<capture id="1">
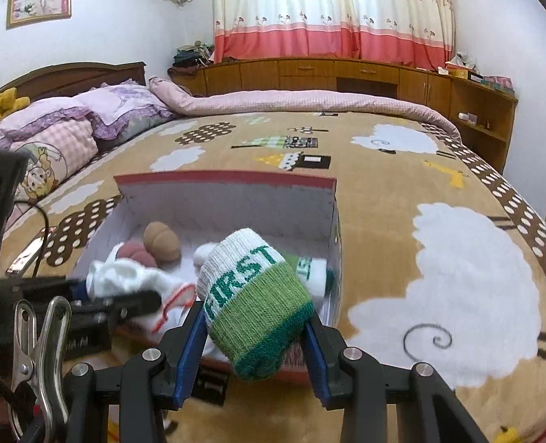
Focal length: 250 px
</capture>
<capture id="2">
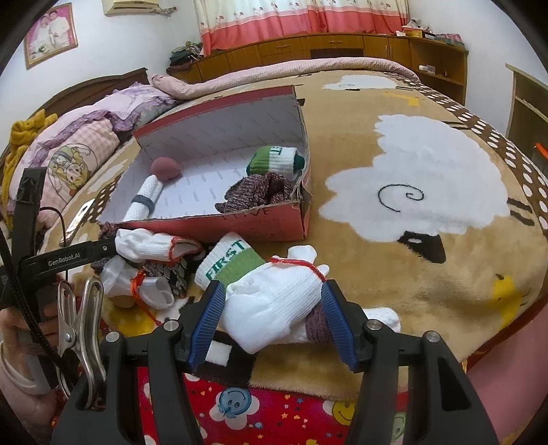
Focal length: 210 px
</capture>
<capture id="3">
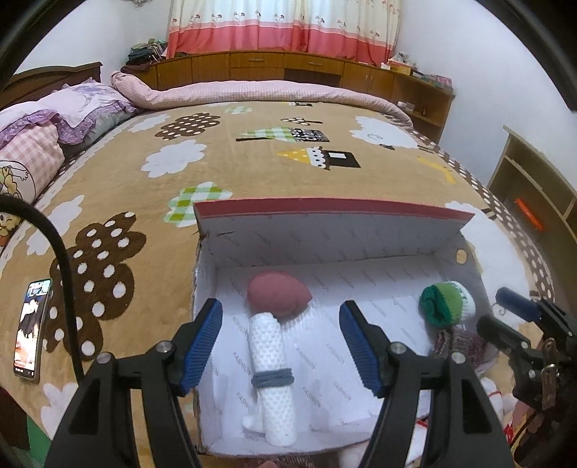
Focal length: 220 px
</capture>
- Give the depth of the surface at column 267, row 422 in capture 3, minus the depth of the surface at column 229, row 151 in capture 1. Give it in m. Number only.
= -0.52
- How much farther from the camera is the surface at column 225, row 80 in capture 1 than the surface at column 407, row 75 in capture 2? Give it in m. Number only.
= 1.43
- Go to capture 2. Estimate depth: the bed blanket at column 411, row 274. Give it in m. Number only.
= 0.14
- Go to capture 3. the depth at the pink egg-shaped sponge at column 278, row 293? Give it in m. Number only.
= 0.17
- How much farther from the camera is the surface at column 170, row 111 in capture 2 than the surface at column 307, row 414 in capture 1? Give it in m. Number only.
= 0.87
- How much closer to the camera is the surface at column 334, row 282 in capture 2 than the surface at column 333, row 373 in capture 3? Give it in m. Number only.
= 0.05
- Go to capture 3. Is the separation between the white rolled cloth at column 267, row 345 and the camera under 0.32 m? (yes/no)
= yes
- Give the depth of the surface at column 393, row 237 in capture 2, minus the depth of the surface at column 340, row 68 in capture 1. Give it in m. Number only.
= -1.75
